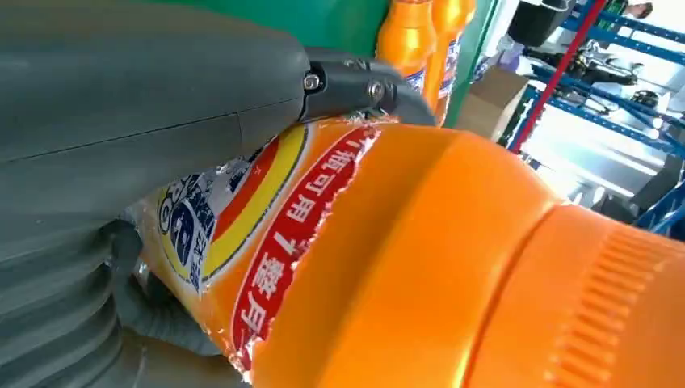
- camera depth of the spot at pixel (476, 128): 35.9 inches
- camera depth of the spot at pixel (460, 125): 36.6 inches
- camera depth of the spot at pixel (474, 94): 34.5 inches
